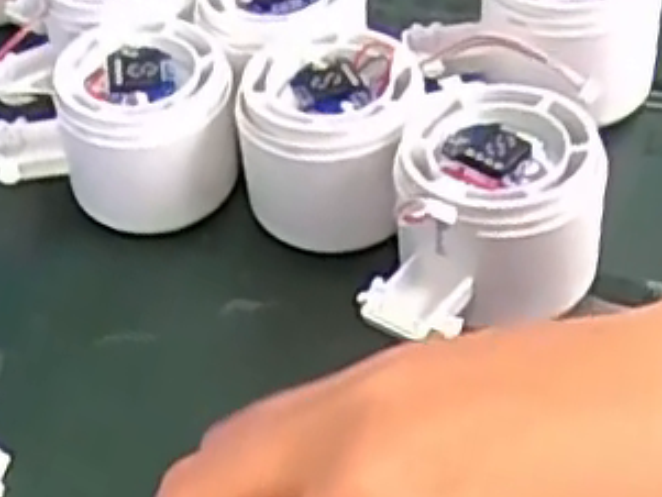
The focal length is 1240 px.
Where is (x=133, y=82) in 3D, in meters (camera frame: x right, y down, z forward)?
(-0.063, -0.053, 0.391)

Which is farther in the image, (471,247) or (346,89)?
(346,89)

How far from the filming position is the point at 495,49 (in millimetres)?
377

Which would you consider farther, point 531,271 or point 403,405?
point 531,271

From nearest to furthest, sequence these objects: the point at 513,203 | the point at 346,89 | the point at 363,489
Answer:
the point at 363,489 → the point at 513,203 → the point at 346,89

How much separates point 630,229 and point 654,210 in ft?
0.041

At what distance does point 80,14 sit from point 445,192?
15.6 centimetres

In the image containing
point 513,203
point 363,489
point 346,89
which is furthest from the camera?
point 346,89

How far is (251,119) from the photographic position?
374 mm

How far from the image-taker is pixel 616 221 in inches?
15.64

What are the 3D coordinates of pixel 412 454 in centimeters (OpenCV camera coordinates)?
(1.5, 3.9, 23.7)

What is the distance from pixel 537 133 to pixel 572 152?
15 millimetres

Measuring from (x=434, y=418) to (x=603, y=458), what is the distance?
32mm

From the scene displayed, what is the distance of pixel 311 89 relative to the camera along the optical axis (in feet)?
1.255

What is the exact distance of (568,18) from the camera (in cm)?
40.3

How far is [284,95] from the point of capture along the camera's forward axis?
15.11 inches

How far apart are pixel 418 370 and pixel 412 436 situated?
0.019 meters

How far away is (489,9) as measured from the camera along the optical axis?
423mm

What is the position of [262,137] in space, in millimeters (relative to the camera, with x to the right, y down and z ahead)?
(-21, -33, 373)

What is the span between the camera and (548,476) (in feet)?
0.759

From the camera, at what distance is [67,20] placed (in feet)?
1.394

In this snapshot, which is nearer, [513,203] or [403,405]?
[403,405]
